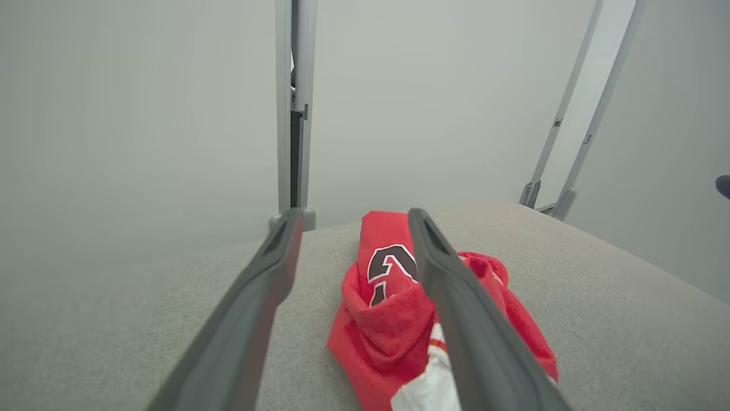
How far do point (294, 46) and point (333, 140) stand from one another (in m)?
0.215

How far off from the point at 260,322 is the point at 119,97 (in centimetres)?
57.2

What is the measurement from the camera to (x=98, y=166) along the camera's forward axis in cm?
47.0

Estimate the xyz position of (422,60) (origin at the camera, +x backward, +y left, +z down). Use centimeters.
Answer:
(-70.2, -15.1, -35.4)

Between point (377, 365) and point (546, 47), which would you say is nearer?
point (377, 365)

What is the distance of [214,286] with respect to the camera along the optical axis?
0.952 ft

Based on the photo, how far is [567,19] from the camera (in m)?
0.884

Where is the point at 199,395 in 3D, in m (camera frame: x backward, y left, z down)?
(-0.049, 0.029, 0.036)

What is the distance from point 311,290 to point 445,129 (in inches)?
27.11

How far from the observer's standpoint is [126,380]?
0.193m

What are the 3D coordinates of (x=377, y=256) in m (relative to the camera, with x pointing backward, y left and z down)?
(-0.277, -0.015, 0.055)

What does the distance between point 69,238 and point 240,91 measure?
411 mm

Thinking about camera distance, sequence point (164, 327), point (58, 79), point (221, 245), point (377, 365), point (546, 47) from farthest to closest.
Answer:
1. point (546, 47)
2. point (221, 245)
3. point (58, 79)
4. point (164, 327)
5. point (377, 365)

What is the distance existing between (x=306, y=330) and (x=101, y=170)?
1.621 ft

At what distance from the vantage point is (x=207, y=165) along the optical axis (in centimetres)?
55.8

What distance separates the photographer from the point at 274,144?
609mm

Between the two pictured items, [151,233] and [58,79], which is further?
[151,233]

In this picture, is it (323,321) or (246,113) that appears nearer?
(323,321)

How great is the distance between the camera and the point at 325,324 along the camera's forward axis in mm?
256

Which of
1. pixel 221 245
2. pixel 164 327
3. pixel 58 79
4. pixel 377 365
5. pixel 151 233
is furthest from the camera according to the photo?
pixel 221 245

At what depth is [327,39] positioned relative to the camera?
0.578 m

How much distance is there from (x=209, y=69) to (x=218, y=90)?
1.44 inches

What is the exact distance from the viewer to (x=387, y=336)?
0.183m
